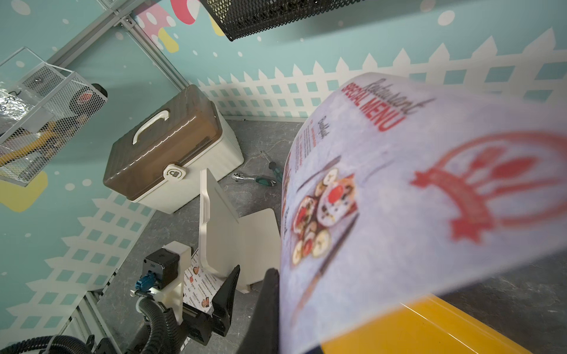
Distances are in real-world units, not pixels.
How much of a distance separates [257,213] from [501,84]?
56.4 cm

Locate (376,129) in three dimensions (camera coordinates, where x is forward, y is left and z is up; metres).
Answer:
(0.078, -0.038, 0.015)

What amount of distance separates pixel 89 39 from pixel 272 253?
0.740m

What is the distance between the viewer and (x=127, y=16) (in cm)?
59.8

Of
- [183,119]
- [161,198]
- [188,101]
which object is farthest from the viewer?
[161,198]

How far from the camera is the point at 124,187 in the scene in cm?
53.4

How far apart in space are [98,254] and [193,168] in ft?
1.493

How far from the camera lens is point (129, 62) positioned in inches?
25.88

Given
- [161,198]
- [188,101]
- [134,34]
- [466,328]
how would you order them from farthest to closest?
[134,34] > [161,198] > [188,101] > [466,328]

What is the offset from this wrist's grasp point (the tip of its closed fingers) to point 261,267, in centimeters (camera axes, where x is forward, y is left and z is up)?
(35.6, 4.1, -15.3)

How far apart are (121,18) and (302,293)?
33.67 inches

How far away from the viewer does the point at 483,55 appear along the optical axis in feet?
1.148

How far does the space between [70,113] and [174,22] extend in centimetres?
35.3

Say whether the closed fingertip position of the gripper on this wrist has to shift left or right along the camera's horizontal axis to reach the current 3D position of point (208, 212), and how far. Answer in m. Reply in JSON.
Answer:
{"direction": "left", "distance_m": 0.116}

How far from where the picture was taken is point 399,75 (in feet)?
1.440

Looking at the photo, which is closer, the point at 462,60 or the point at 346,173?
the point at 346,173

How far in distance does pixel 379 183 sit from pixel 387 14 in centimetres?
43.8

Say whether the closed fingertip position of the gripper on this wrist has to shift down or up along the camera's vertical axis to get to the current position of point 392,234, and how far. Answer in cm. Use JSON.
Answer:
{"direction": "up", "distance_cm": 3.5}

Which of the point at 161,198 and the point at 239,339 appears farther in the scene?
the point at 161,198

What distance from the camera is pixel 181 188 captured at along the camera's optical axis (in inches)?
23.97

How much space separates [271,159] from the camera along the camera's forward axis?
1.993 ft

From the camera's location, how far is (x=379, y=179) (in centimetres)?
6.3

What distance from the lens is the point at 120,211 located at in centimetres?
69.8

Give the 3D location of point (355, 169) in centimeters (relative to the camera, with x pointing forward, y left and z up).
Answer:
(7.3, -2.8, 0.1)

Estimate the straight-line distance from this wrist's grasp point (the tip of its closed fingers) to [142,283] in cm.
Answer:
22.8

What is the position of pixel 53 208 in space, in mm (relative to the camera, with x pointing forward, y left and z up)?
(564, 641, -99)

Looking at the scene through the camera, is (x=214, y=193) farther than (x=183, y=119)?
No
